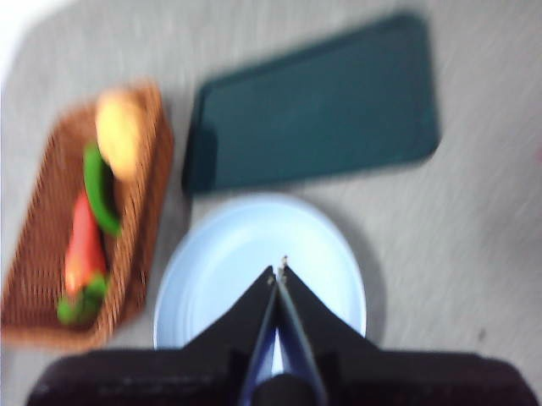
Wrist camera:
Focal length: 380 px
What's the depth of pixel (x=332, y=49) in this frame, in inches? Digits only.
15
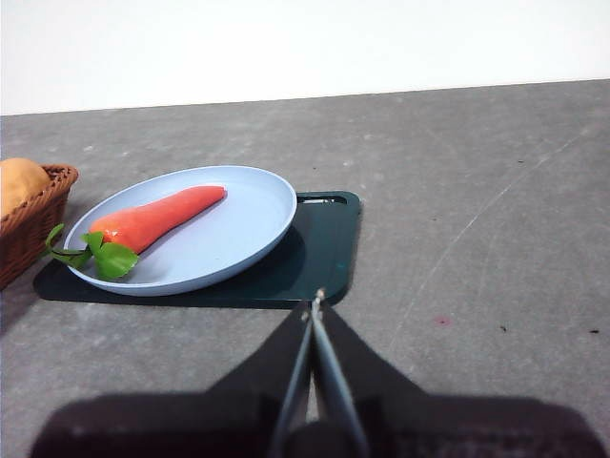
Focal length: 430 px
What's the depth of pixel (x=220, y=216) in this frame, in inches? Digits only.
16
